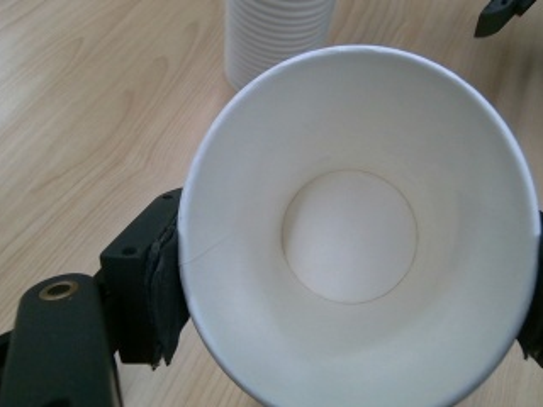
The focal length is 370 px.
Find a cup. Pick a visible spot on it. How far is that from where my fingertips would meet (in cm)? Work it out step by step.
Where the fingertips would meet: at (326, 227), depth ≈ 11.4 cm
Cup: at (360, 229), depth ≈ 11.7 cm
Ahead = object depth − fingertip depth = 11.7 − 11.4 = 0.3 cm
Right of the fingertips ≈ 1.1 cm
Down from the fingertips ≈ 0.1 cm
Distance = √(ahead² + right² + down²) = √(0.3² + 1.1² + 0.1²) = 1.1 cm
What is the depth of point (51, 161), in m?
0.242
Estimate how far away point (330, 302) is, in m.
0.109
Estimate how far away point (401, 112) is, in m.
0.089
